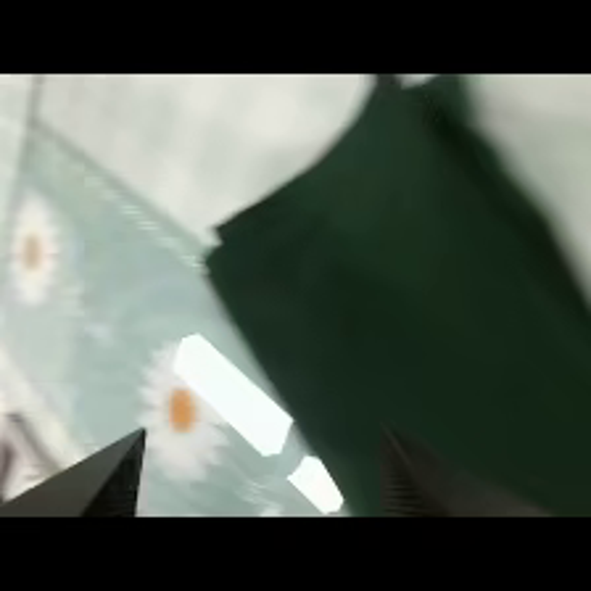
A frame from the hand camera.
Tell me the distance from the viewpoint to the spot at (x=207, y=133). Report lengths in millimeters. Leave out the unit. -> 450
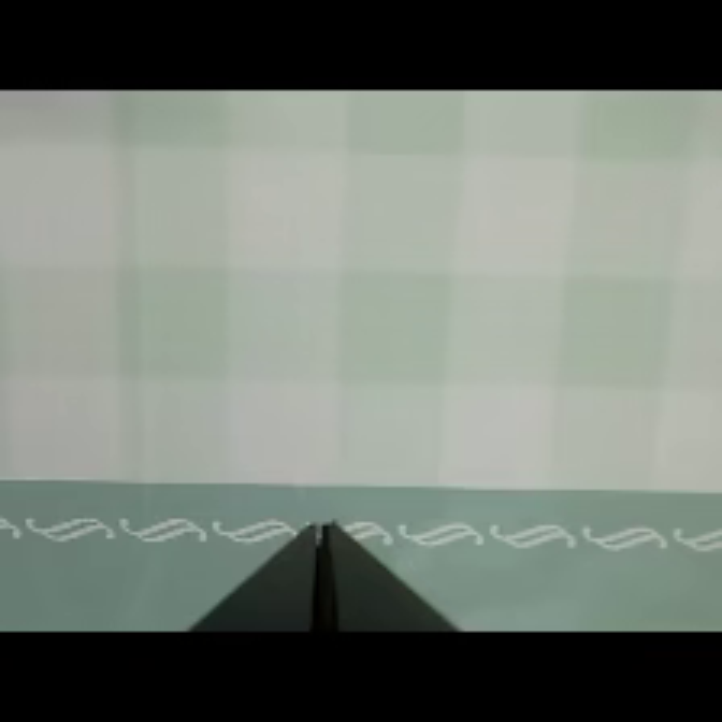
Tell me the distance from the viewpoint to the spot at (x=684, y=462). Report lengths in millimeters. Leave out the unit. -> 293
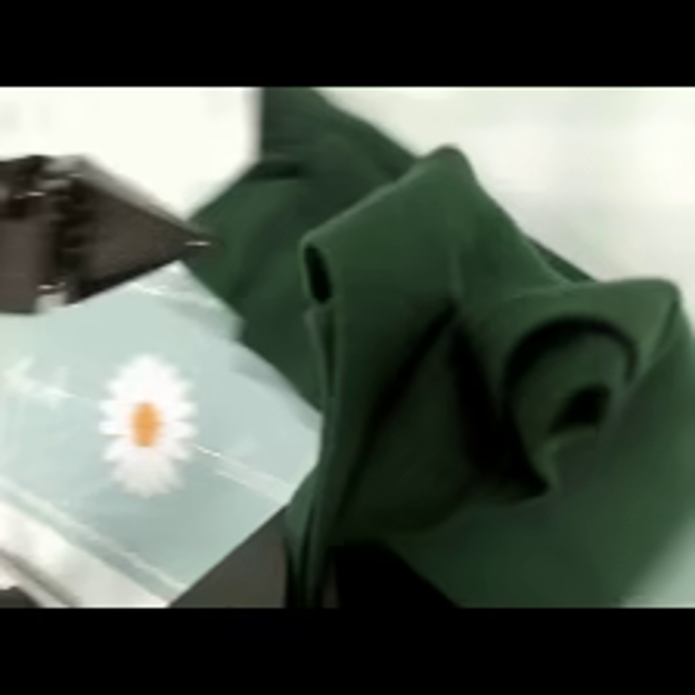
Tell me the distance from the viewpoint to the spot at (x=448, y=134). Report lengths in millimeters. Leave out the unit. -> 448
